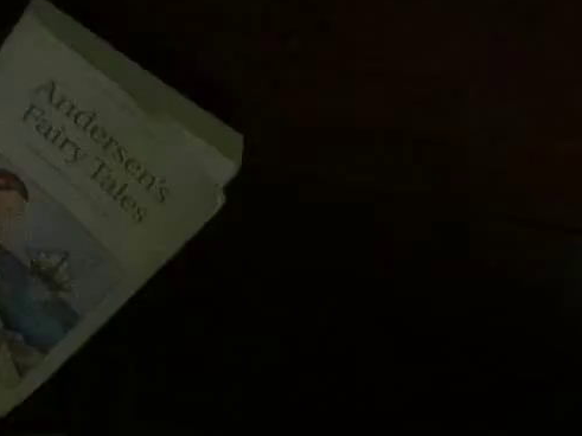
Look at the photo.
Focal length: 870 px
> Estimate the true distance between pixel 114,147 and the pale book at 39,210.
0.060 metres
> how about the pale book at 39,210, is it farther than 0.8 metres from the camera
no
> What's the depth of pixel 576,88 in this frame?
0.463 metres
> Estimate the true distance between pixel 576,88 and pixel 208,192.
0.195 metres
